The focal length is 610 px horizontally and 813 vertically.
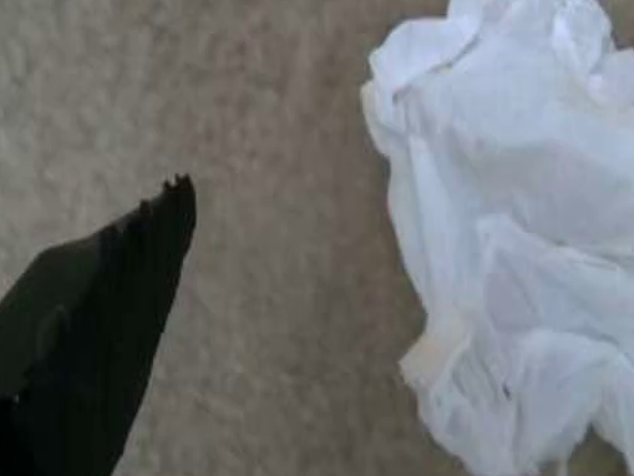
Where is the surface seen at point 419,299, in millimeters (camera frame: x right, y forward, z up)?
(23, 131, -10)

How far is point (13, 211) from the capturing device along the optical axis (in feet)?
0.432

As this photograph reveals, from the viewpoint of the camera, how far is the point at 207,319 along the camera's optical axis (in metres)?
0.130

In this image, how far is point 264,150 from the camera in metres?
0.131

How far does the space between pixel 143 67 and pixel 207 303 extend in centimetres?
3.9

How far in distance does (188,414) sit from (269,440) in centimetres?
1.7

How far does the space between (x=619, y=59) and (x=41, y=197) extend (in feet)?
0.399

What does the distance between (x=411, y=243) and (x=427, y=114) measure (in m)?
0.021

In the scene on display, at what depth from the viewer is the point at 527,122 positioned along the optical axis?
4.54 inches

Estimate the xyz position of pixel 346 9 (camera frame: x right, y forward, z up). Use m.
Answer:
(0.007, 0.130, 0.037)

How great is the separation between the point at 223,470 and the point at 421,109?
6.9cm

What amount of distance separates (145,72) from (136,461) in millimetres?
60

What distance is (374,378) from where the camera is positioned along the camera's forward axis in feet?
0.427

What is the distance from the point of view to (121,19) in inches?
5.14

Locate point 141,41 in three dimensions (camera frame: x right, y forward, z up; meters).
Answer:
(-0.036, 0.131, 0.031)

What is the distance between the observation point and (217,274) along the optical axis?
0.428 feet

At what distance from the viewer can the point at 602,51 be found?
0.120 meters

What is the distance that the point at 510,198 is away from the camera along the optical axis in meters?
0.118
